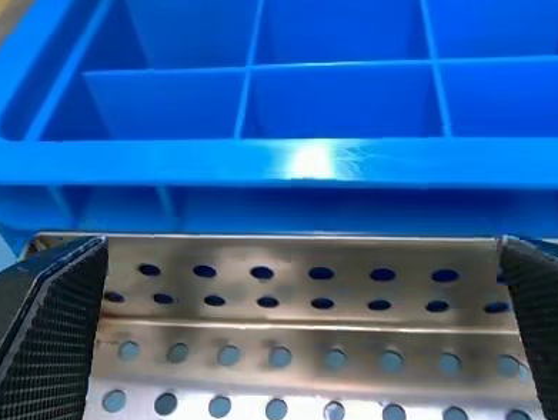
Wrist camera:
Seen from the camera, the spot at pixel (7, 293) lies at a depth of 7.3 centimeters.
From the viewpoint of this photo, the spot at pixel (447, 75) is 16.6 centimeters away.
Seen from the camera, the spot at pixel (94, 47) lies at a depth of 18.1 centimeters.
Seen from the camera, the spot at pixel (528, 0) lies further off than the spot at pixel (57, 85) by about 4.0 centimeters.
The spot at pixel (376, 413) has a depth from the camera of 14.8 centimeters.
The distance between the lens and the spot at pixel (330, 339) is 16.0 centimeters.
